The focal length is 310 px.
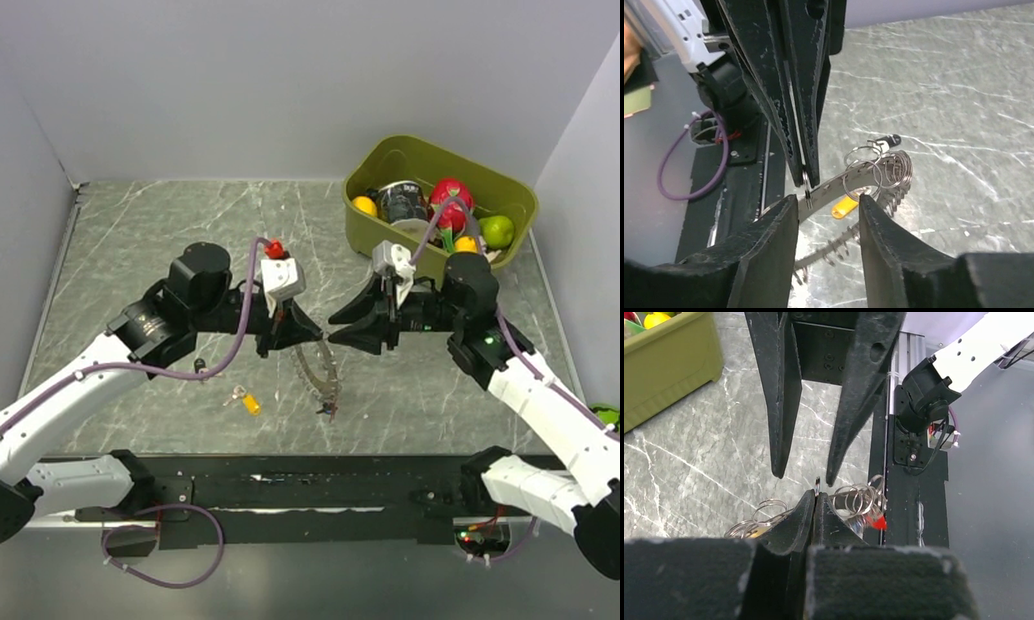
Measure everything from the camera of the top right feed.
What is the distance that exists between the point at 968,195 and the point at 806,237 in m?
0.240

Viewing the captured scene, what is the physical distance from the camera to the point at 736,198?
49.1 centimetres

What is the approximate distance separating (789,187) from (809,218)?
68 mm

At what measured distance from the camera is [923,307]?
0.044m

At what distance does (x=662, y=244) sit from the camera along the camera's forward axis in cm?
46.2

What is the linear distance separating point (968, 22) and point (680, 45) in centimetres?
58.3

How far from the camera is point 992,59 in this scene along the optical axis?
1.951 ft

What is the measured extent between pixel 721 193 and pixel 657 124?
0.802 feet

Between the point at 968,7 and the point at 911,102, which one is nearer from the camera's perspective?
the point at 911,102

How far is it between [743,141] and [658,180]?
0.509ft

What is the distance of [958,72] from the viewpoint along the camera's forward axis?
1.924 feet

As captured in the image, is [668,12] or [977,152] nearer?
[668,12]

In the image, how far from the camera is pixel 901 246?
8.3 cm

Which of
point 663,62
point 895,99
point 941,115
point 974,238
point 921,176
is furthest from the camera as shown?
point 663,62

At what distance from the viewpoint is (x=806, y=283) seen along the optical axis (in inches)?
15.77

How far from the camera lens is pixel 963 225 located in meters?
0.413

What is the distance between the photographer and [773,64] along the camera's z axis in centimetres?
12.9

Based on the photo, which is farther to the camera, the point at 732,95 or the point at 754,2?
the point at 732,95

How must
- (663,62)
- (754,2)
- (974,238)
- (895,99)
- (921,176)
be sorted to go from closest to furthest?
(754,2)
(974,238)
(921,176)
(895,99)
(663,62)

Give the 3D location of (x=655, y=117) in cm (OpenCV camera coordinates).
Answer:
(-35.0, -7.5, 63.4)

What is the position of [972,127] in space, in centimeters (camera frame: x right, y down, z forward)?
(23.8, -4.3, 50.6)

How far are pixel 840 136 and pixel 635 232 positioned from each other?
1.180ft

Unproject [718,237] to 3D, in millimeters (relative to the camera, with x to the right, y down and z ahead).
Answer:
(-161, 122, 453)
